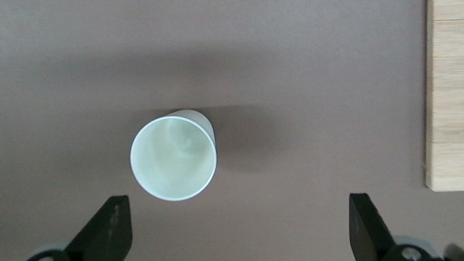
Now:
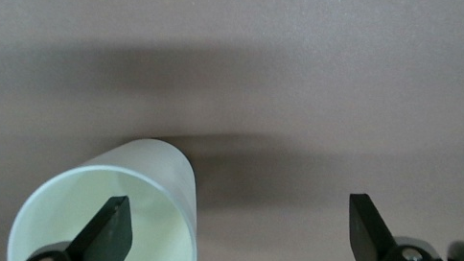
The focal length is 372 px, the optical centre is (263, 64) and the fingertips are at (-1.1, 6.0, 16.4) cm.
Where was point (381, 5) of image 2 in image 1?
[318, 26]
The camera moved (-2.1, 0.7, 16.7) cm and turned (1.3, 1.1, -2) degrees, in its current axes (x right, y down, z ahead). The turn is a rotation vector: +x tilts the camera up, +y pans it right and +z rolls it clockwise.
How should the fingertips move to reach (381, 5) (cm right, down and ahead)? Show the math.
Same point in image 1: (318, 26)
Lens distortion: small
With the camera's turn undone = (318, 26) rotated by (-1.3, -1.1, 2) degrees = (312, 36)
Parallax in x = 312 - 381 = -69 px
Pixels from centre = 312 - 263 = 49 px
Depth = (focal length * move right - pixels from centre * move ahead) / parallax = (372 * (-2.1) - 49 * 16.7) / (-69) = (-781.2 - 818.3) / (-69) = -1599.5 / (-69) = 23.2 cm
Right of the camera = (x - centre x) * depth / focal length = (381 - 263) * 23.2 / 372 = 7.4 cm
Down from the camera = (y - centre y) * depth / focal length = (5 - 64) * 23.2 / 372 = -3.7 cm
From the fingertips = (right, down, depth) - fingertips = (7.4, -3.7, 23.2) - (-1.1, 6.0, 16.4) = (8.5, -9.7, 6.8) cm
Between the fingers? no
